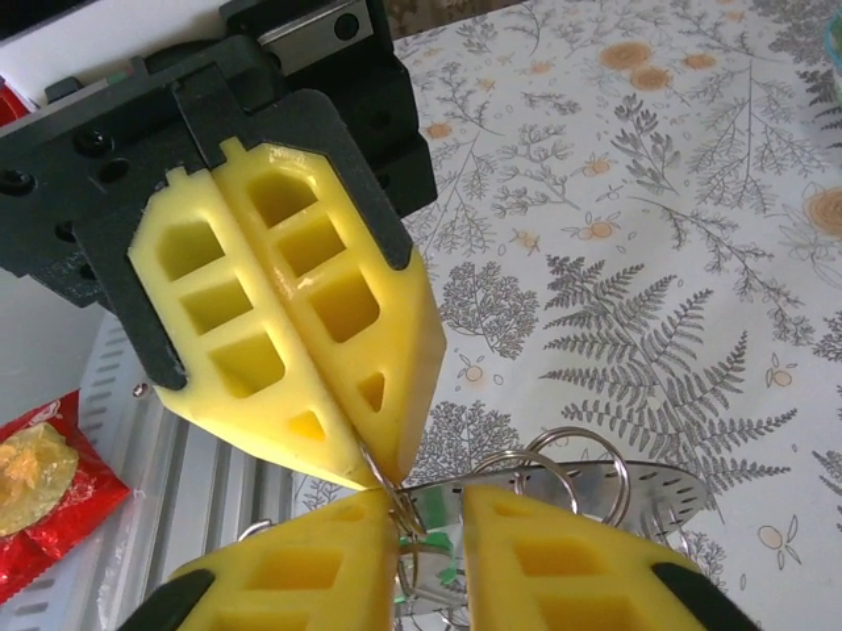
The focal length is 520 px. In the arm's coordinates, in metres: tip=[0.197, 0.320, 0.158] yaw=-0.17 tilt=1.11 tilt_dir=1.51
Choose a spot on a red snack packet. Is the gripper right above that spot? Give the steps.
Red snack packet: at (33, 488)
Spot straight below the gripper: (504, 620)
Error right in the image: about -0.231 m
Error up in the image: about 0.064 m
Image right, in the arm's axes = (cos(yaw), sin(yaw)) = (cos(-0.17), sin(-0.17)) = (0.986, -0.169)
Image up, in the arm's axes = (-sin(yaw), cos(yaw)) = (0.169, 0.986)
Move = error right * image right + error up * image up = -0.231 * (0.986, -0.169) + 0.064 * (0.169, 0.986) = (-0.217, 0.102) m
New position = tip + move = (0.197, 0.320) + (-0.217, 0.102) = (-0.020, 0.422) m
Length of the move = sqrt((-0.217)^2 + 0.102^2) = 0.240 m
Lined up (within 0.02 m)? 0.240 >= 0.02, so no
